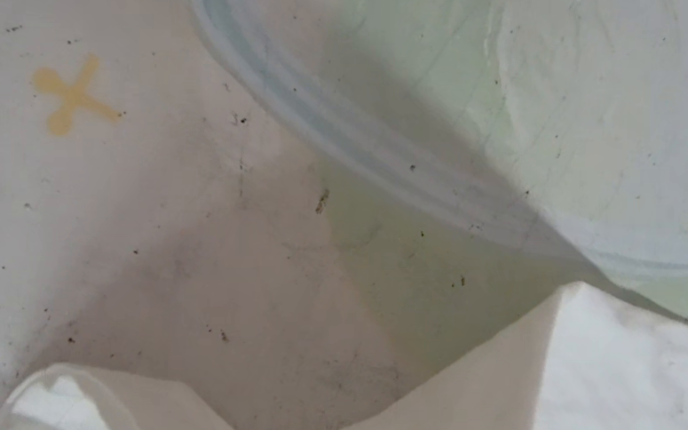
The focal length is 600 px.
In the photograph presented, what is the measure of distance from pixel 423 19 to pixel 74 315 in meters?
0.143

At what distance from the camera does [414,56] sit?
20.6cm

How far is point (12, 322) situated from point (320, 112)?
0.110 metres

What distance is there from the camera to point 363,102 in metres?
0.203

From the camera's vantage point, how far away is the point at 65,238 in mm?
188

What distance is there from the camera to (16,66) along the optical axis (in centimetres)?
18.2

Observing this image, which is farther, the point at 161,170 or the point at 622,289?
the point at 622,289

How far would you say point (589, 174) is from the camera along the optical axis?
22.4 centimetres

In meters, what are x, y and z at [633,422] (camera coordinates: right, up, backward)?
(0.122, -0.082, -0.238)

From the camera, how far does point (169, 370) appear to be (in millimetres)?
198

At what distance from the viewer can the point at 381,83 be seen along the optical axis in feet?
0.670

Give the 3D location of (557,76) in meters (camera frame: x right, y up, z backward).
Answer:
(0.081, 0.048, -0.218)

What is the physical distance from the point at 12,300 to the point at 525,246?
170 mm

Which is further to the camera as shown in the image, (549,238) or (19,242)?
(549,238)

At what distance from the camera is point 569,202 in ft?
0.733

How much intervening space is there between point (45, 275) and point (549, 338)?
6.73 inches

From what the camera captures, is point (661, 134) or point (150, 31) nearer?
point (150, 31)

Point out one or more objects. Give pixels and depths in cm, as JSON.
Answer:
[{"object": "ringed planet", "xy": [549, 67], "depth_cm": 21.7}]
